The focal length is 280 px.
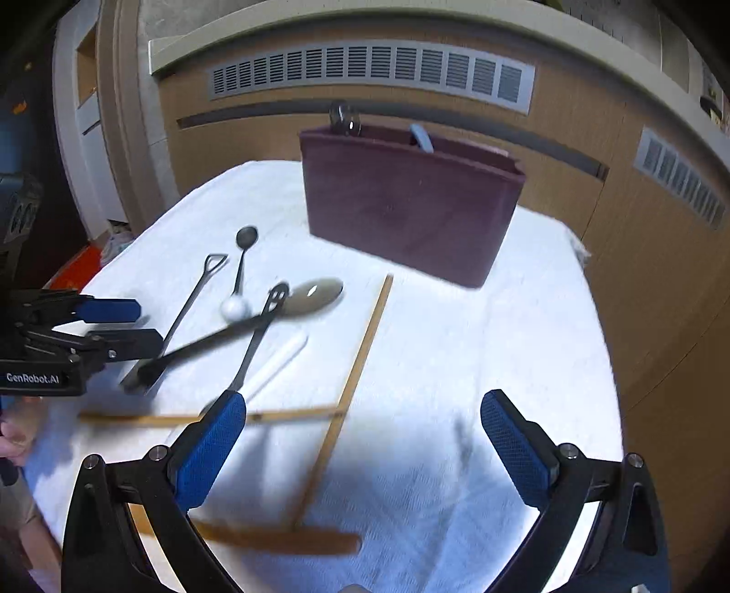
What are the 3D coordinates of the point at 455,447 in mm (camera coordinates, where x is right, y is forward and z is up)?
(51, 137, -76)

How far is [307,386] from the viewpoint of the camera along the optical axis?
0.162 meters

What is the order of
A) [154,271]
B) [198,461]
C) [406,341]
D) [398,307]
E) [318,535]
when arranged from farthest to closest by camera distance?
[154,271] > [398,307] > [406,341] > [318,535] > [198,461]

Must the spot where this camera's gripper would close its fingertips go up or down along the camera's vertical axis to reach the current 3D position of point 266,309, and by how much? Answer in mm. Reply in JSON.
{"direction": "up", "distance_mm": 37}

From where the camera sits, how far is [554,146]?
290 mm

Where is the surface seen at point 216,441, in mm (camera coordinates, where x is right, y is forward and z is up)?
(-51, 80, -45)

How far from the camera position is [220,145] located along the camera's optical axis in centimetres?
48.1

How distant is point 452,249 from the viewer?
0.683 ft

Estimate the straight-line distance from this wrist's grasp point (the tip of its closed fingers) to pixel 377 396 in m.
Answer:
0.033

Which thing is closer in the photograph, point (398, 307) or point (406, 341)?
point (406, 341)

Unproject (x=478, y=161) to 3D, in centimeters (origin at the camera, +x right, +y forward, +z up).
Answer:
(10.4, 21.3, 13.4)

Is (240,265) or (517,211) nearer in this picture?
(240,265)

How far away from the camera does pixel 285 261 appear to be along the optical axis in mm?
244

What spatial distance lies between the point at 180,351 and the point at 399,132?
265mm

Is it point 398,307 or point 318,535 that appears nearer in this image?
point 318,535

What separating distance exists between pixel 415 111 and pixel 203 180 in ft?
1.735

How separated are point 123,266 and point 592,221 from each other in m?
0.671

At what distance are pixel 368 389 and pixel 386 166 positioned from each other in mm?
155

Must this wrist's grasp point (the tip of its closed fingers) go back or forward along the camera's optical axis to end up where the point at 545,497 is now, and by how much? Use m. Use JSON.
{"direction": "back", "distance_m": 0.077}

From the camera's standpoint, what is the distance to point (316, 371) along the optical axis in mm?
169

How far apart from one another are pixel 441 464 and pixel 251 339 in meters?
0.144

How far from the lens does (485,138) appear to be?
329 mm

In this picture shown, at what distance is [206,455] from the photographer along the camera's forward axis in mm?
71

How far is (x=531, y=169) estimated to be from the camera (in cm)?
32.7

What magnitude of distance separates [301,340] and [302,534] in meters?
0.122

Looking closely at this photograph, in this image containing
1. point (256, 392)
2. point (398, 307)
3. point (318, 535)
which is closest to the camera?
point (318, 535)

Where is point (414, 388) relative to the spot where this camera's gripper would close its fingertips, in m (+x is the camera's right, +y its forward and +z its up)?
(0.029, 0.034, -0.011)
